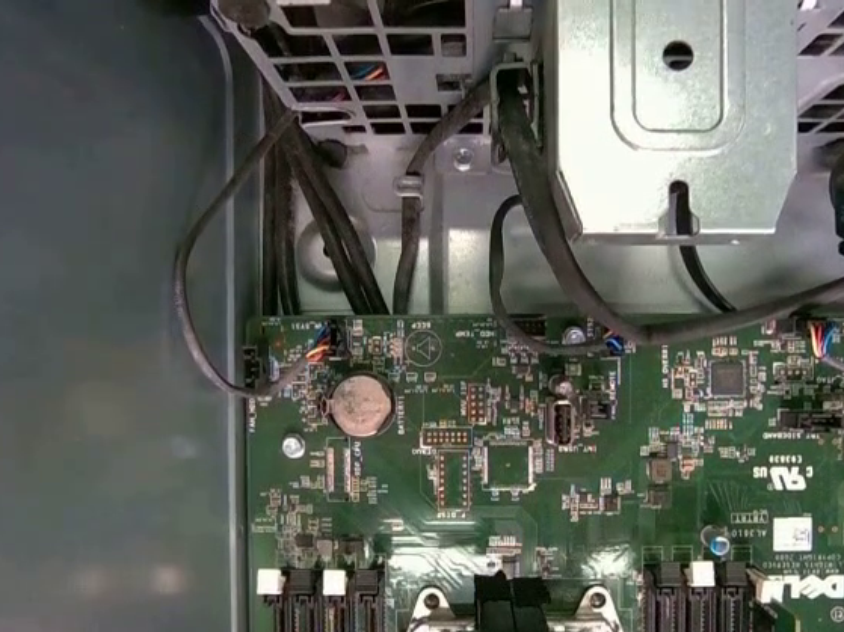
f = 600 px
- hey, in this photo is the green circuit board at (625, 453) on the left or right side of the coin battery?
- right
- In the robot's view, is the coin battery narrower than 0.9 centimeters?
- nope
